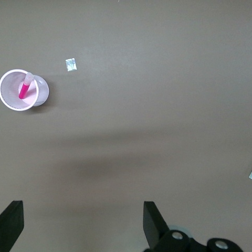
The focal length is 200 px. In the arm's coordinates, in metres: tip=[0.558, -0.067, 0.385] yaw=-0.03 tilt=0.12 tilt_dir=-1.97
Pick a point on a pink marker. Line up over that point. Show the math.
Pink marker: pixel (25, 87)
Spot straight below the gripper: (99, 122)
Offset right in the image: about -0.167 m
Offset up in the image: about 0.096 m
Image right, in the arm's axes = (cos(yaw), sin(yaw)) = (cos(-0.03), sin(-0.03)) = (1.000, -0.030)
Image up, in the arm's axes = (-sin(yaw), cos(yaw)) = (0.030, 1.000)
Move = offset right * image right + offset up * image up = -0.167 * (1.000, -0.030) + 0.096 * (0.030, 1.000) = (-0.164, 0.101) m
Goal = tip + move = (0.558, -0.067) + (-0.164, 0.101) = (0.394, 0.034) m
Distance to move = sqrt((-0.164)^2 + 0.101^2) = 0.193 m
Lined up before moving (within 0.02 m)? 0.193 >= 0.02, so no
